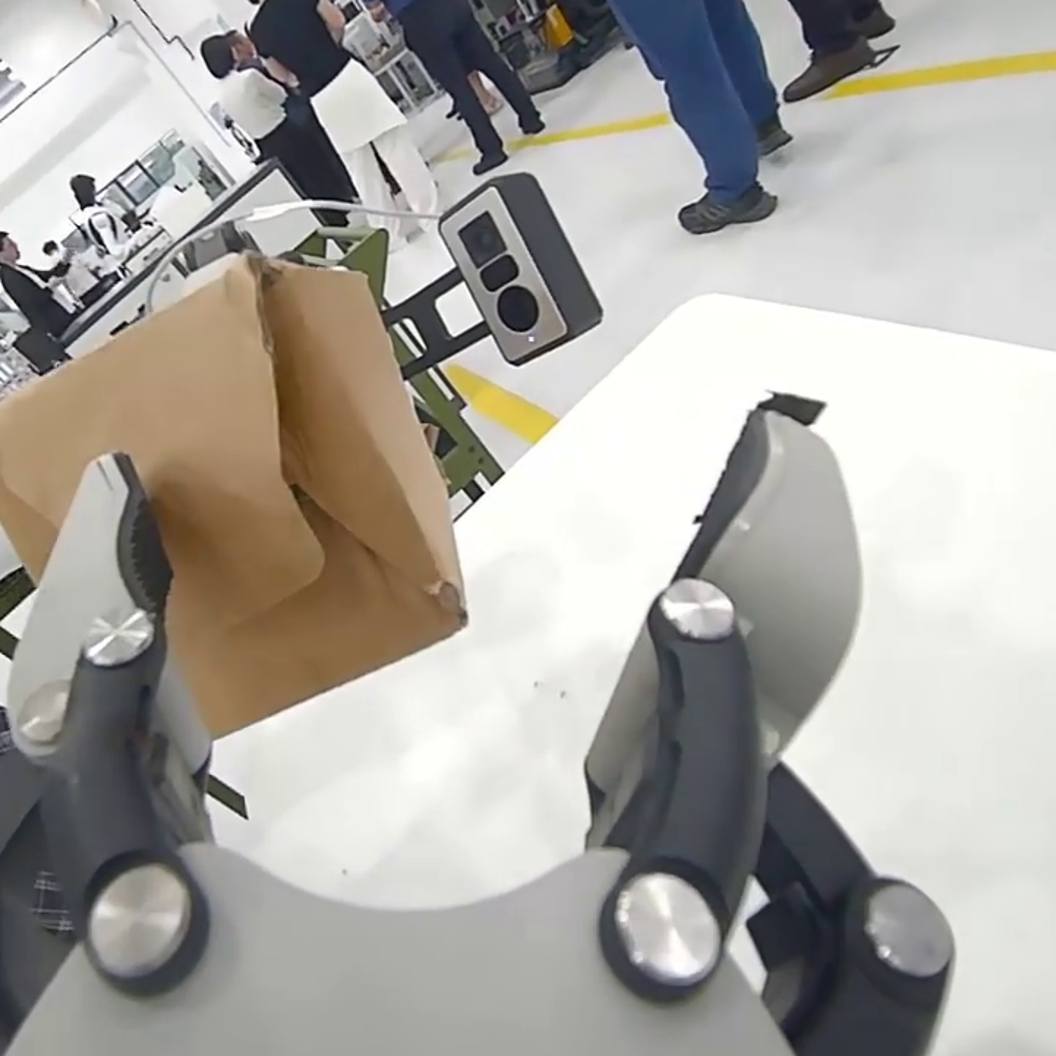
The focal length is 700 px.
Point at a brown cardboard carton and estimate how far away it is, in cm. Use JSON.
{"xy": [262, 413], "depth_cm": 12.8}
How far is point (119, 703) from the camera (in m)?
0.08
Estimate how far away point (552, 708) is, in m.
0.43
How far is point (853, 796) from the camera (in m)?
0.30
